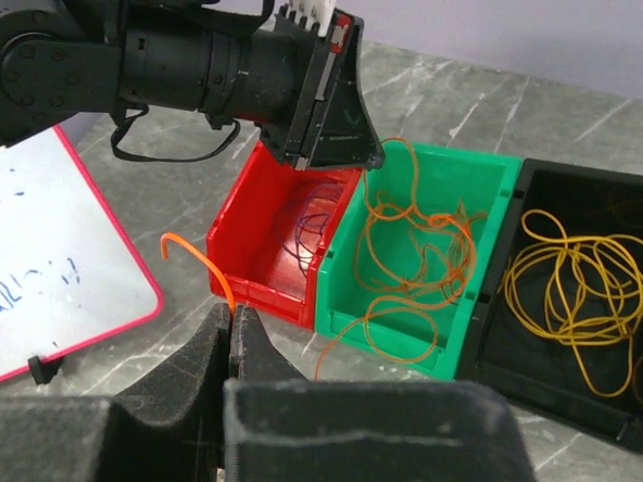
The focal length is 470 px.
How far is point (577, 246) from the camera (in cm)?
37.9
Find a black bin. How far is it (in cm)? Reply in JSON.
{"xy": [603, 201], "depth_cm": 35.5}
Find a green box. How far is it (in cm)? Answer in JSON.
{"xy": [465, 176], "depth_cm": 40.2}
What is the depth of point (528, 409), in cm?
33.8
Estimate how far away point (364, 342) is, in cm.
39.7
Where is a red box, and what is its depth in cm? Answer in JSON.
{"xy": [282, 208], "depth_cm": 52.9}
